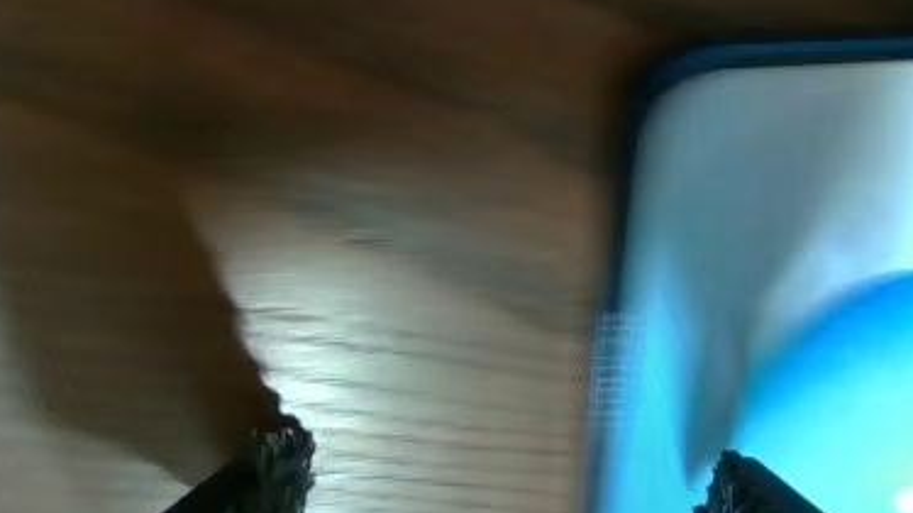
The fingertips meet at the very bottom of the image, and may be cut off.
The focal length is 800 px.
- How far to the left or right of where the gripper is pointing is the phone @ column 911, row 201?
[a] right: 4.9 cm [b] left: 4.9 cm
- [a] right: 4.9 cm
- End effector frame, image vertical: up or down toward the phone @ column 911, row 201?
[a] down [b] up
- [b] up
